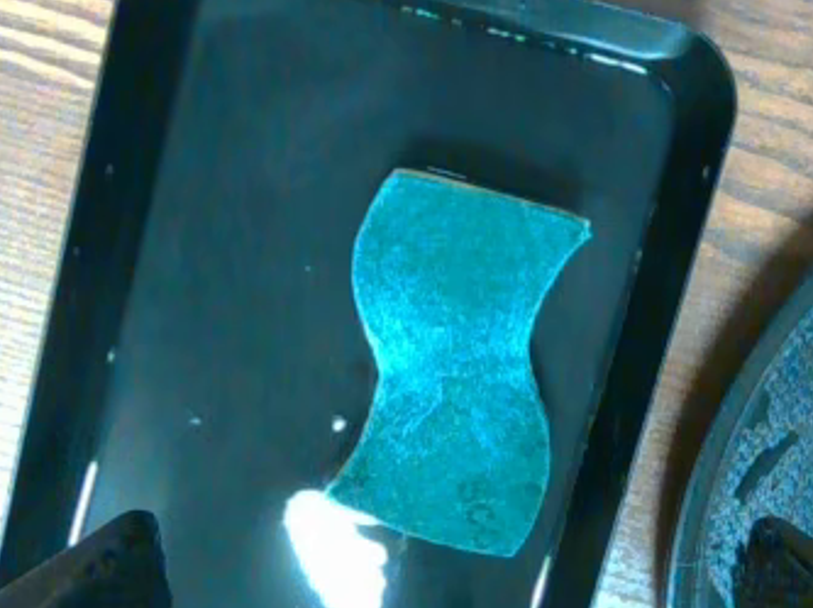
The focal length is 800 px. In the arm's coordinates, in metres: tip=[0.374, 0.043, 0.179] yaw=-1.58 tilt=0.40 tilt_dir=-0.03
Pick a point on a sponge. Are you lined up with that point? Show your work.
Sponge: pixel (452, 387)
Going straight down, the gripper lands at: (443, 352)
Gap right in the image ~ 0.003 m
Gap up in the image ~ -0.012 m
Image right, in the arm's axes = (cos(yaw), sin(yaw)) = (cos(-1.58), sin(-1.58)) = (-0.009, -1.000)
Image up, in the arm's axes = (-sin(yaw), cos(yaw)) = (1.000, -0.009)
Move = gap right * image right + gap up * image up = 0.003 * (-0.009, -1.000) + (-0.012) * (1.000, -0.009) = (-0.012, -0.003) m
Target = tip + move = (0.374, 0.043) + (-0.012, -0.003) = (0.362, 0.040) m
Length of the move = sqrt((-0.012)**2 + (-0.003)**2) = 0.012 m
Lined up (within 0.02 m)? 0.012 < 0.02, so yes
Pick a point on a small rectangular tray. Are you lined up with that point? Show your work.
Small rectangular tray: pixel (133, 277)
Going straight down, the gripper lands at: (443, 352)
Gap right in the image ~ -0.110 m
Gap up in the image ~ 0.021 m
Image right, in the arm's axes = (cos(yaw), sin(yaw)) = (cos(-1.58), sin(-1.58)) = (-0.009, -1.000)
Image up, in the arm's axes = (-sin(yaw), cos(yaw)) = (1.000, -0.009)
Move = gap right * image right + gap up * image up = -0.110 * (-0.009, -1.000) + 0.021 * (1.000, -0.009) = (0.022, 0.110) m
Target = tip + move = (0.374, 0.043) + (0.022, 0.110) = (0.396, 0.153) m
Length of the move = sqrt(0.022**2 + 0.110**2) = 0.112 m
Lined up (within 0.02 m)? 0.112 >= 0.02, so no
